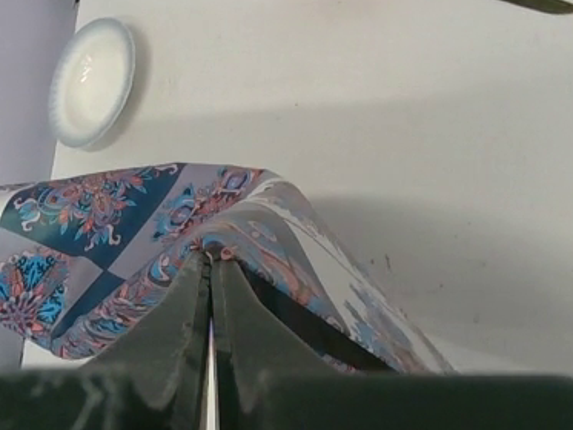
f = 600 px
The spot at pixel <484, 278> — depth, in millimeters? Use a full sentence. The spot at pixel <484, 278> lies at roughly 552 millimeters from the camera.
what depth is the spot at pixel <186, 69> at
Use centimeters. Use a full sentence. In this image, the depth of the spot at pixel <186, 69> is roughly 82.0 centimeters.
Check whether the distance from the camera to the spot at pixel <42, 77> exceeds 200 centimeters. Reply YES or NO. NO
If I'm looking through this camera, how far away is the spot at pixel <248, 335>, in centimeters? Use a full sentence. Measured from the camera, the spot at pixel <248, 335> is 9.1 centimeters away.
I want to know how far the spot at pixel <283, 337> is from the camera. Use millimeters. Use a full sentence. Relative to the camera, the spot at pixel <283, 337> sits at a depth of 91 millimeters.
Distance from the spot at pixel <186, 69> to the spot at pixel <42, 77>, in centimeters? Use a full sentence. A string stretched from the spot at pixel <42, 77> to the spot at pixel <186, 69> would measure 37.2 centimeters.
